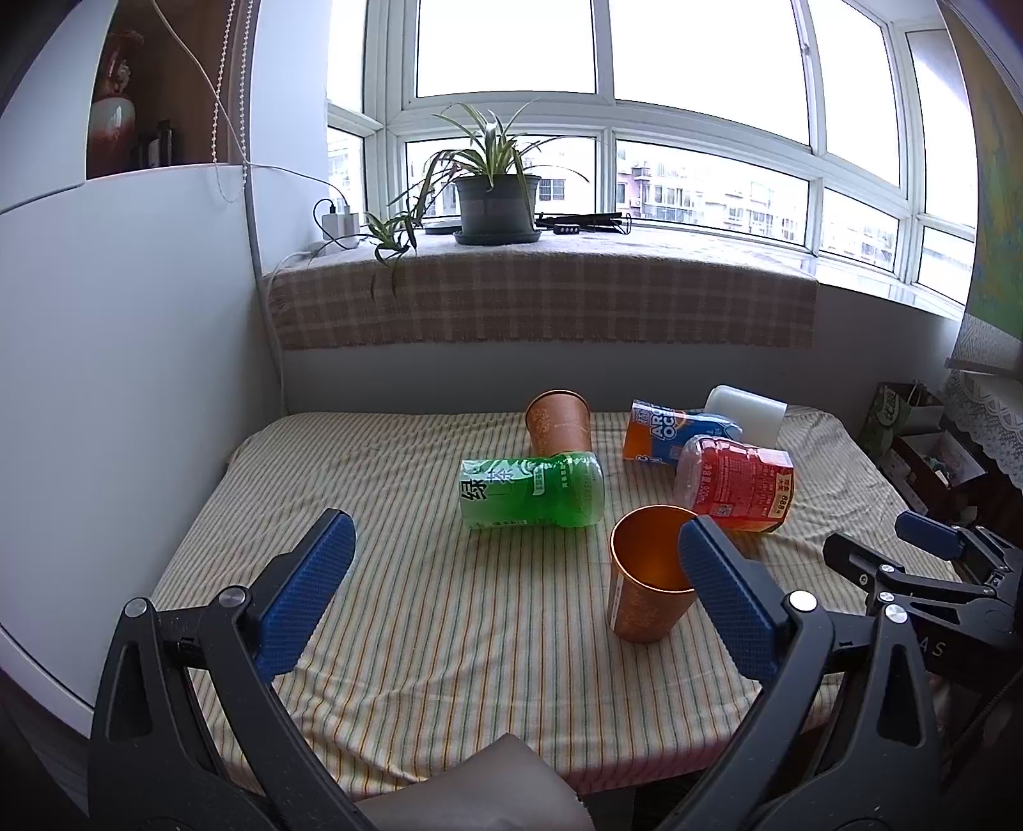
- In the camera's frame, with x right, y up, z backward, what is the (x, y, z) position of the orange-and-blue packet in inches?
= (5.8, -1.1, -14.8)
- Could you estimate the x, y, z coordinates of the orange metal cup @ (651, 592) relative to the camera? I'd like them in inches, and the axes are x right, y up, z backward.
= (3.0, -4.0, -7.4)
- Find the green bottle in the camera frame (x right, y up, z backward) and report its coordinates in inches.
= (1.5, -2.6, -12.0)
